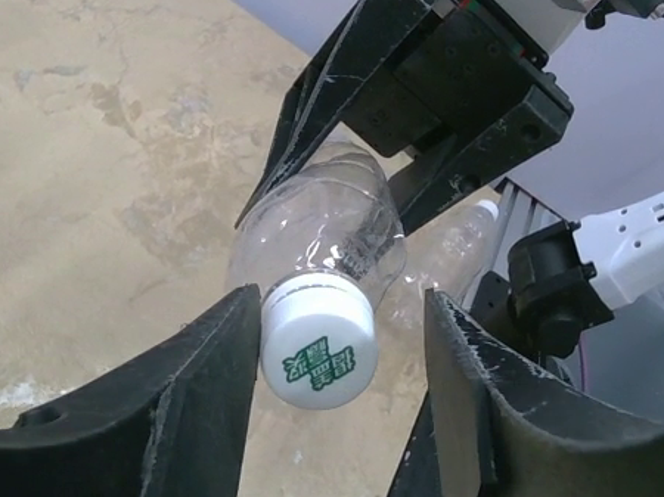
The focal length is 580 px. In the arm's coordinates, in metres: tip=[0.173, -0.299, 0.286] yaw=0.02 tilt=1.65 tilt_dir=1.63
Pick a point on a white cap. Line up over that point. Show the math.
White cap: pixel (319, 335)
Spot straight below the gripper: (340, 303)
Offset right in the image ≈ -0.005 m
Offset up in the image ≈ -0.011 m
Image right, in the arm's axes = (cos(yaw), sin(yaw)) = (cos(0.02), sin(0.02)) = (1.000, 0.020)
Image up, in the arm's axes = (-sin(yaw), cos(yaw)) = (-0.020, 1.000)
Move = offset right · image right + offset up · image up = -0.005 · (1.000, 0.020) + (-0.011) · (-0.020, 1.000) = (-0.005, -0.011) m
Goal = tip + move = (0.173, -0.299) + (-0.005, -0.011) = (0.168, -0.310) m
Length of the move = √((-0.005)² + (-0.011)²) = 0.012 m
Lined up to begin with (within 0.02 m)? 0.012 < 0.02, so yes
